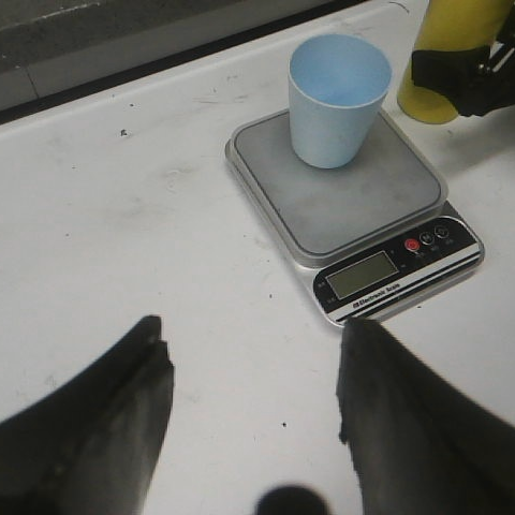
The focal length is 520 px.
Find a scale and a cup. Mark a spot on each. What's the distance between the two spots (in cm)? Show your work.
Scale: pixel (371, 235), depth: about 40.6 cm
Cup: pixel (340, 74), depth: about 41.5 cm
Difference across the image: about 12.9 cm
Depth difference = 41.5 - 40.6 = 0.9 cm
Total distance = sqrt(difference across the image^2 + depth difference^2) = sqrt(12.9^2 + 0.9^2) = 12.9 cm
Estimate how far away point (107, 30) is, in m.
0.469
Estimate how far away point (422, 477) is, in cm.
7.9
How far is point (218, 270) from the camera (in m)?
0.423
